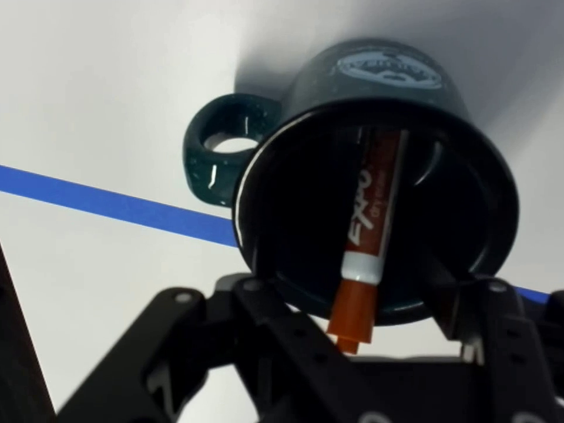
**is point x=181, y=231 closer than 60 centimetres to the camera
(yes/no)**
yes

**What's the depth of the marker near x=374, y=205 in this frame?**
17.7 centimetres

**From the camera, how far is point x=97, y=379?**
8.6 centimetres

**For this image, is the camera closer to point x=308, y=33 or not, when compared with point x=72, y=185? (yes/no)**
yes

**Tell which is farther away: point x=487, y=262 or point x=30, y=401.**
point x=30, y=401

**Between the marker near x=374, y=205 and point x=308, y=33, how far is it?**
9.4 centimetres

